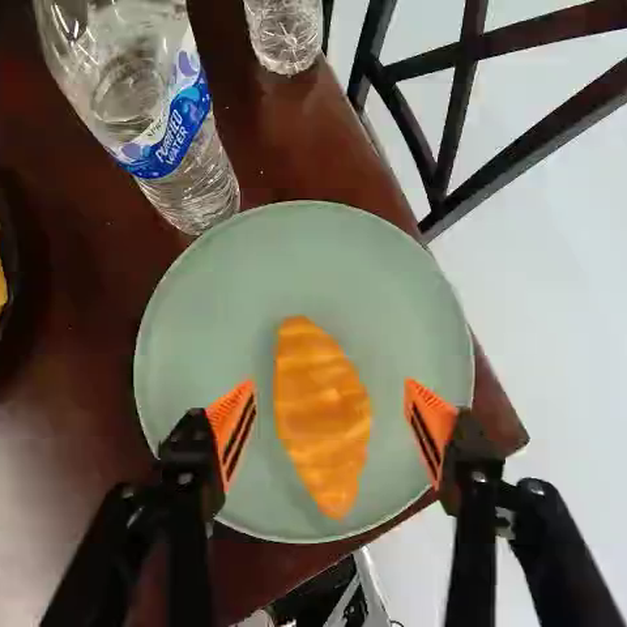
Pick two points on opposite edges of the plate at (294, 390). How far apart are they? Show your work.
Physical span ≈ 25.8 cm
Endpoints: (240, 530), (365, 211)
Span in pixels = √((365 − 240)² + (530 − 211)²) = 343 px
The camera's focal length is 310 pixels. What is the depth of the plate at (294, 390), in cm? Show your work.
Distance = focal length × physical span ÷ span in pixels = 310 × 25.8 ÷ 343 = 23.3 cm
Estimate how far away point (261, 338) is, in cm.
24.9
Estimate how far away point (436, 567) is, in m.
0.929
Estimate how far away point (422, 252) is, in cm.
25.2
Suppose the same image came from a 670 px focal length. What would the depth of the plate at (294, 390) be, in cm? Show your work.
Distance = focal length × physical span ÷ span in pixels = 670 × 25.8 ÷ 343 = 50.4 cm
